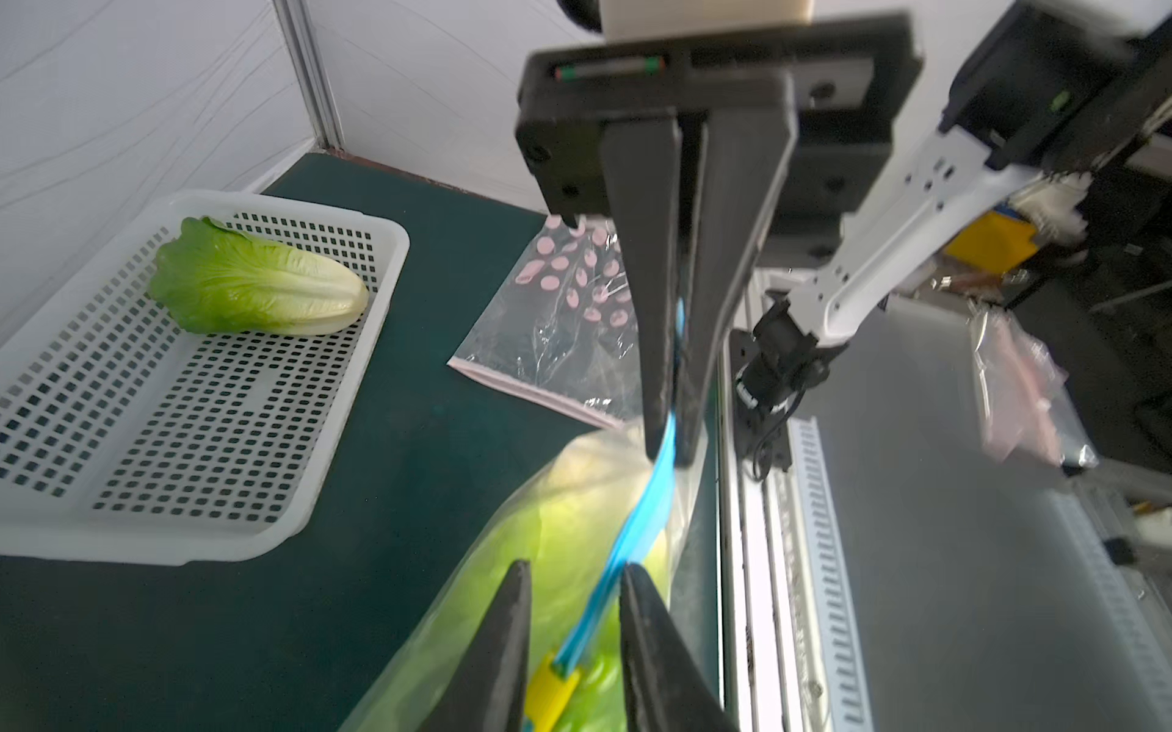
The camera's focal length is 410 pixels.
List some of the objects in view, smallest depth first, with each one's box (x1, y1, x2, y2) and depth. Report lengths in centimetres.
- white plastic basket: [0, 191, 408, 564], 39.4 cm
- green lettuce: [148, 217, 369, 336], 40.3 cm
- clear plastic produce bag: [449, 216, 642, 428], 55.2 cm
- clear plastic produce bag: [970, 306, 1098, 468], 63.7 cm

